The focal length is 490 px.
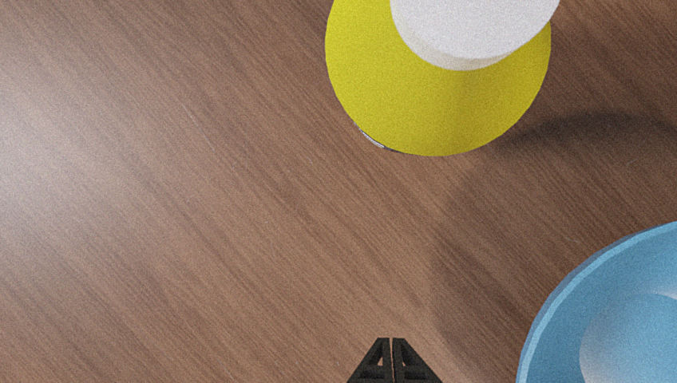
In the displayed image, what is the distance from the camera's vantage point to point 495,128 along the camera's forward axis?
0.458 feet

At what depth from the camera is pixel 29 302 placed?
308mm

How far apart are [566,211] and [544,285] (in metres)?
0.045

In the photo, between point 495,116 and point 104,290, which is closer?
point 495,116

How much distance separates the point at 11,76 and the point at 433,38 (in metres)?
0.304

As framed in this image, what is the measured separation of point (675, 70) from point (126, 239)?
0.332m

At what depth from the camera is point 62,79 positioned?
0.964 feet

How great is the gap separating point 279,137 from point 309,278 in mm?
87

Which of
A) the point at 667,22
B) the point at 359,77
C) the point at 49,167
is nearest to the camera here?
the point at 359,77

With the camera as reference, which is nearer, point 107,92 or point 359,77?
point 359,77

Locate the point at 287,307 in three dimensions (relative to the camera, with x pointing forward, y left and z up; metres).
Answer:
(0.296, 0.031, -0.071)

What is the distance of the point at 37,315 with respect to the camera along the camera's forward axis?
0.308 metres

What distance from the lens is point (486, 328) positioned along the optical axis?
287 mm

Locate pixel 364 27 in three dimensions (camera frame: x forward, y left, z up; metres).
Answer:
(0.122, -0.007, 0.041)

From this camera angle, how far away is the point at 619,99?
271 mm

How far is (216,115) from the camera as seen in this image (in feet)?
0.947

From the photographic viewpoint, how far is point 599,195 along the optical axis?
27.6cm
